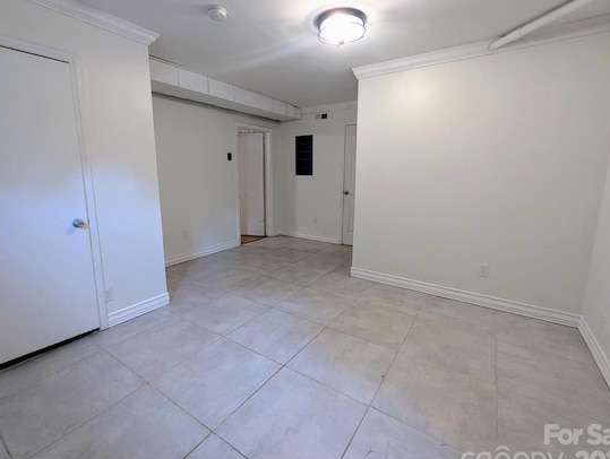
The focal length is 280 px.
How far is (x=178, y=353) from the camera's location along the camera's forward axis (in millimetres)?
2020

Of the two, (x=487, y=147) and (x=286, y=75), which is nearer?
(x=487, y=147)

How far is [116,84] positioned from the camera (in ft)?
6.90

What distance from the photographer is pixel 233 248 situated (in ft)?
15.7

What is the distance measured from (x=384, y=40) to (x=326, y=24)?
69cm

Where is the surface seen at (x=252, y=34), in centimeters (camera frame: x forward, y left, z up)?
(226, 44, 163)

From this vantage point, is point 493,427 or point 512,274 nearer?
point 493,427

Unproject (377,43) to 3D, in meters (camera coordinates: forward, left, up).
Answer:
(2.44, -0.64, 1.66)

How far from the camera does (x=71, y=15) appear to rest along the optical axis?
6.00 feet

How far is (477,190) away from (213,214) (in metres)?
3.54

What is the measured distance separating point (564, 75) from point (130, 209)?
3.65 m

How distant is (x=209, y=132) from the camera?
4.14 m

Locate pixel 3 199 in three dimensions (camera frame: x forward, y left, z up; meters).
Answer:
(1.69, 1.88, 0.19)

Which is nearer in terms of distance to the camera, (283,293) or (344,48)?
(344,48)

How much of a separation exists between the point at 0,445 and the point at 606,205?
3934 mm

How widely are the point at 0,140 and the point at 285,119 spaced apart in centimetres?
394

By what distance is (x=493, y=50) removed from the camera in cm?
237

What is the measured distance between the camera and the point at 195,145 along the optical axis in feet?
13.0

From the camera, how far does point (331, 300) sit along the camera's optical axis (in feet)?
9.40

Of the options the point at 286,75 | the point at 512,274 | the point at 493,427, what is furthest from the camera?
the point at 286,75

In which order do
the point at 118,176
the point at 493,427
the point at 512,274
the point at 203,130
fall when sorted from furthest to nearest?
the point at 203,130 > the point at 512,274 > the point at 118,176 > the point at 493,427

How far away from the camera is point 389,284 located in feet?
10.8

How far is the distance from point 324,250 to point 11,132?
3819mm
